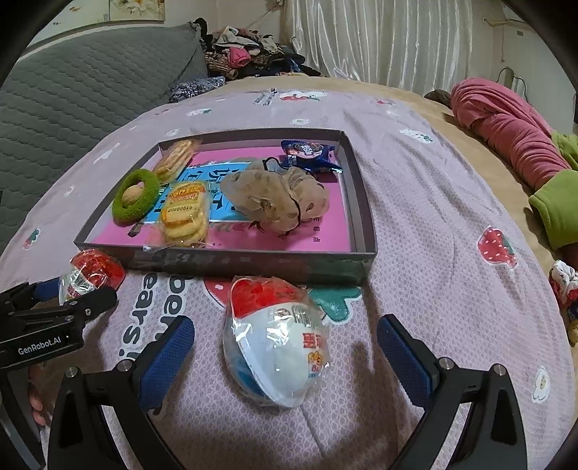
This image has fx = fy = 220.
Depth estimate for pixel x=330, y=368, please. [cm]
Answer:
11.6 cm
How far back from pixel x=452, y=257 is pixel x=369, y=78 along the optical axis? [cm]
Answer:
149.9 cm
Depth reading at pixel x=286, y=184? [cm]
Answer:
14.6 cm
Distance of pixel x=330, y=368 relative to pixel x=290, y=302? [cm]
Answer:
5.4 cm
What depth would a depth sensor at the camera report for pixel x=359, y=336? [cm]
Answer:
13.1 cm
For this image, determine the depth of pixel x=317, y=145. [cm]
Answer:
25.0 cm
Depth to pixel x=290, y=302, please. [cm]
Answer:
9.9 cm
